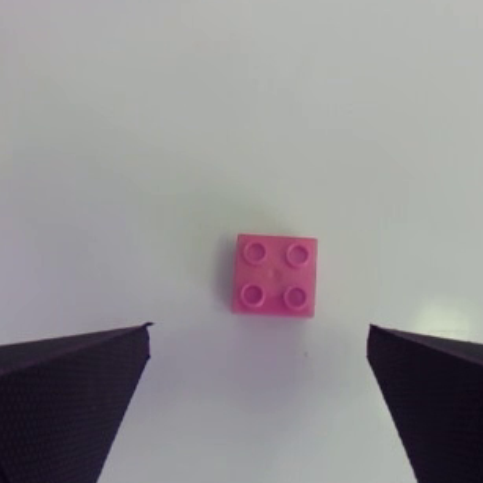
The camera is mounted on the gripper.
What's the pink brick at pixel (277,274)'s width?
About 3.2 cm.
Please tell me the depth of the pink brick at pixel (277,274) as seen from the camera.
About 13.7 cm.
